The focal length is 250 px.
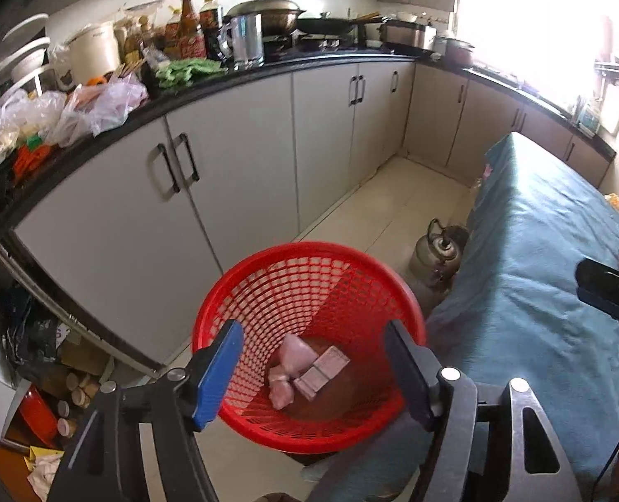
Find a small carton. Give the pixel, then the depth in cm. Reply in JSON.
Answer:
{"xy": [322, 370], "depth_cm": 31.5}

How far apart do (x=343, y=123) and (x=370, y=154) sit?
0.405 metres

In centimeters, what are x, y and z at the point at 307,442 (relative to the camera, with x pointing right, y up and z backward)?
(-0.2, -13.7, -14.4)

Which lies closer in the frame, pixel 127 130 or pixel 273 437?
pixel 273 437

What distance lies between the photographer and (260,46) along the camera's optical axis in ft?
1.677

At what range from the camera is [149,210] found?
1.570 ft

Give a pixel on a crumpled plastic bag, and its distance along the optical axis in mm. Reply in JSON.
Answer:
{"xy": [289, 368], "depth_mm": 316}

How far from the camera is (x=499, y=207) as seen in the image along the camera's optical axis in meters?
0.256

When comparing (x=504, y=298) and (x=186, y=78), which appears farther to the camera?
(x=186, y=78)

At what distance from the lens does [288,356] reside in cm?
32.1

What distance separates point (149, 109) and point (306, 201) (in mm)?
723

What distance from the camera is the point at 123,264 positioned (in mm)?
473

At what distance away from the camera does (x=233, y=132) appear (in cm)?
56.5

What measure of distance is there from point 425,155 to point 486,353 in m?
1.770

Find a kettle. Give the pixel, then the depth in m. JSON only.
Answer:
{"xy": [437, 257], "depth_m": 0.902}

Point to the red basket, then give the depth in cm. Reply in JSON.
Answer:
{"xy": [402, 300], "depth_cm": 22.8}

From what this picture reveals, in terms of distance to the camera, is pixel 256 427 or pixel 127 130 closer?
pixel 256 427

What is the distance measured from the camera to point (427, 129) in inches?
56.12

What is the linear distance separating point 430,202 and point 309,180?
0.801m

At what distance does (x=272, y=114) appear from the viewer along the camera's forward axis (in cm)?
63.1

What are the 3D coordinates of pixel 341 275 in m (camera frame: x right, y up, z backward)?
(0.036, -0.027, -0.281)
